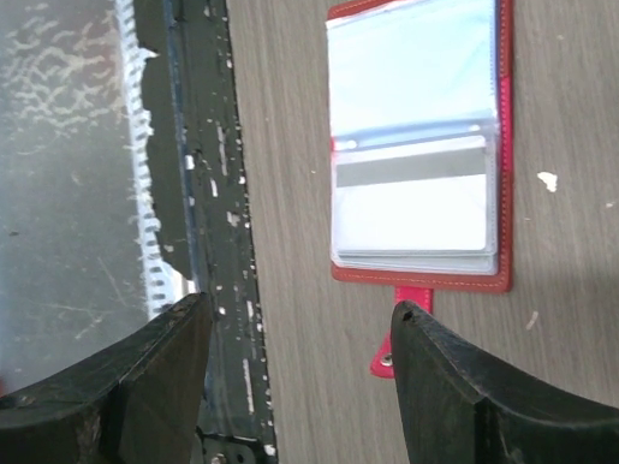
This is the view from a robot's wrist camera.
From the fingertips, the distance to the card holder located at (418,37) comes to 7.0 inches.
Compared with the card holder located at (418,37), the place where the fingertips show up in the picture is lower.
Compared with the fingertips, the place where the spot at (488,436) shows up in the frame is lower.
